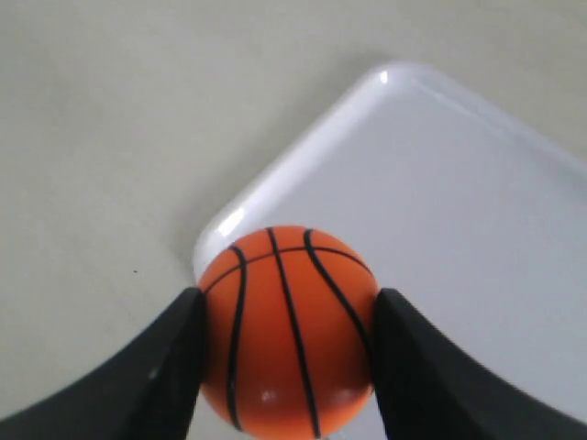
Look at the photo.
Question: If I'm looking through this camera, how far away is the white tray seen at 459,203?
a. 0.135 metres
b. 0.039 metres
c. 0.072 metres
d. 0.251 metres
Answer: d

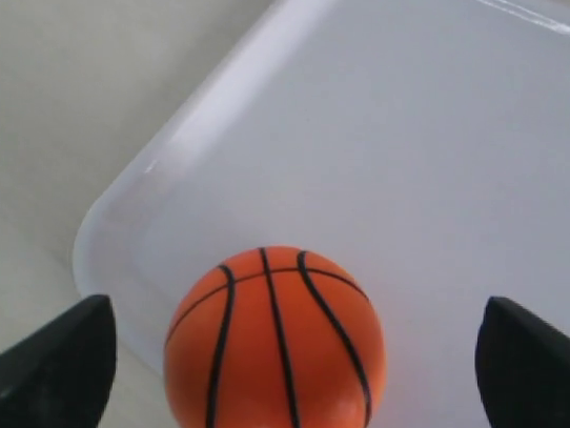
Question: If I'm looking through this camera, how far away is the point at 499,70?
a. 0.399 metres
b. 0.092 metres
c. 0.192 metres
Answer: c

